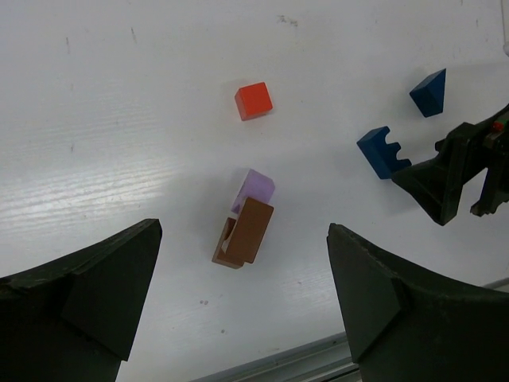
Right or left: which way to slide the gripper toward the blue block @ [380, 154]? Answer: right
How far from the camera would you say the blue block @ [380, 154] is? No need to be exact. Spell it out. Answer: thirty-seven centimetres
What's the sideways correction so the jaws line up with the purple block @ [258, 187]? No need to be exact. Spell it out. Answer: one centimetre right
Please report the distance between the lens and the purple block @ [258, 187]. No need to be exact. Spell it out. Answer: thirty-three centimetres
